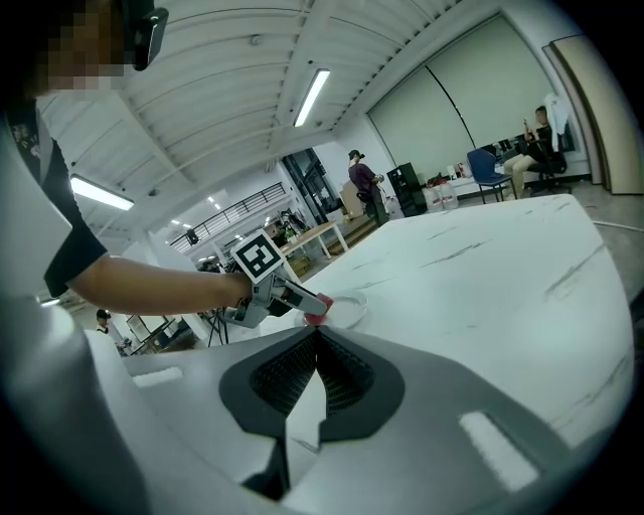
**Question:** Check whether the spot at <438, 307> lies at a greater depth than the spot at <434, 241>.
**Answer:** No

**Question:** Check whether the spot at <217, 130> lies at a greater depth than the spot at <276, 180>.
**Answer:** No

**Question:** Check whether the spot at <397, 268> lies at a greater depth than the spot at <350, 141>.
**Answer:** No

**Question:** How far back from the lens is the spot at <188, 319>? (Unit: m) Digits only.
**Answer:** 2.59

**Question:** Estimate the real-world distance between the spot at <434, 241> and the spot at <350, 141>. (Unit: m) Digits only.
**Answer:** 4.60

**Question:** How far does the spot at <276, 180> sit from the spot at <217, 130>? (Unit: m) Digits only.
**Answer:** 3.14

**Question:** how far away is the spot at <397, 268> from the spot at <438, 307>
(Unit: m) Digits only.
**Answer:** 0.16

